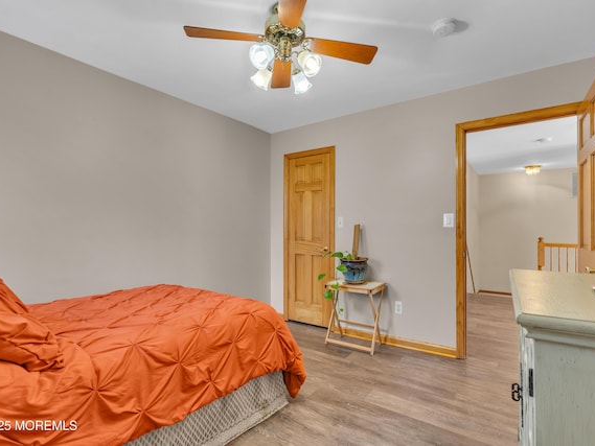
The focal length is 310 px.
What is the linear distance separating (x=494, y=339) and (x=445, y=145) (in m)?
2.10

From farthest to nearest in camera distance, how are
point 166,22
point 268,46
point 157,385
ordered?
point 166,22
point 268,46
point 157,385

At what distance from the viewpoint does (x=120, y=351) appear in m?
1.33

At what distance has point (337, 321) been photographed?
3434 millimetres

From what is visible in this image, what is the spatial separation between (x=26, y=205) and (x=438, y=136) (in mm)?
3330

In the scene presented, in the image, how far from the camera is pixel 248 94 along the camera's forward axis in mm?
2986

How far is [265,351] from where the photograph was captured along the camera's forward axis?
187 centimetres

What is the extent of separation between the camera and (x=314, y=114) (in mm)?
3474

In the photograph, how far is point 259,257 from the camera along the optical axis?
3.96 metres

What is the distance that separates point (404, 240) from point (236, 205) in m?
1.91

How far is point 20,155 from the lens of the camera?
2200mm

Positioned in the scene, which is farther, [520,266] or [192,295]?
[520,266]

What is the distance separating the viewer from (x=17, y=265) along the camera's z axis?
2.17 meters

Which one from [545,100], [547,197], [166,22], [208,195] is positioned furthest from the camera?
[547,197]

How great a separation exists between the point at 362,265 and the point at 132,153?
2353 mm

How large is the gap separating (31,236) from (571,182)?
25.3ft

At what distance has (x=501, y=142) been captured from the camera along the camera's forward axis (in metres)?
4.21

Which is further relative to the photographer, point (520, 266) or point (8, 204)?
point (520, 266)

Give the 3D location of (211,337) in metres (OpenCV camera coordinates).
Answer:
(-0.44, 0.59, 1.62)

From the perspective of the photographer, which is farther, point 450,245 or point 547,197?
point 547,197

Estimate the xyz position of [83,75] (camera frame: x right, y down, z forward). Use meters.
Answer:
(-1.65, -1.14, 2.48)

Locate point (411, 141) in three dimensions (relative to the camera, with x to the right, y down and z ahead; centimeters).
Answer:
(112, -80, 305)

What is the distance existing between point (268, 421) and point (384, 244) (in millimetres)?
1948
